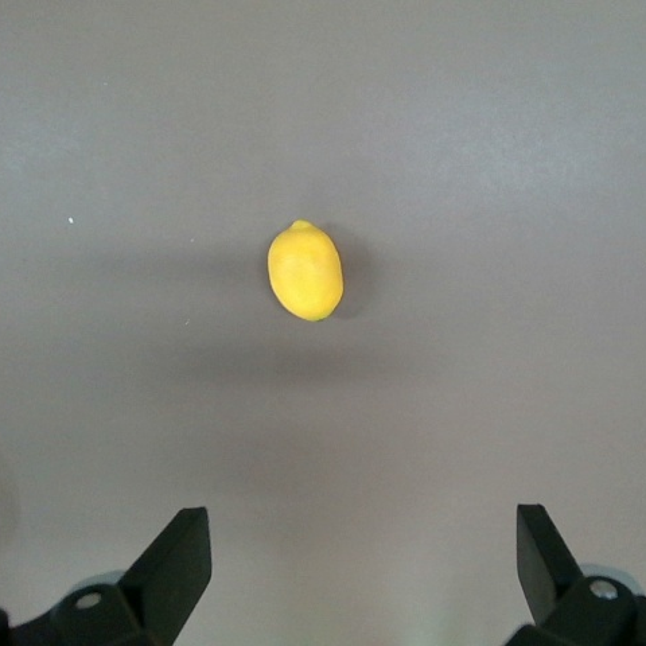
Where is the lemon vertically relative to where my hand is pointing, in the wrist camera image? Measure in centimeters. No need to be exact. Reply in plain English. The up/down offset of the lemon from the tool axis, in the gripper's frame, is 7 cm up.
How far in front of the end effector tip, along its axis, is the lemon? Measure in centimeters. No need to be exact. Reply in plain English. The gripper's remaining advance to be level with the lemon is 30 cm.
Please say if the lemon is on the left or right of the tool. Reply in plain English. In this image, the lemon sits on the gripper's left.
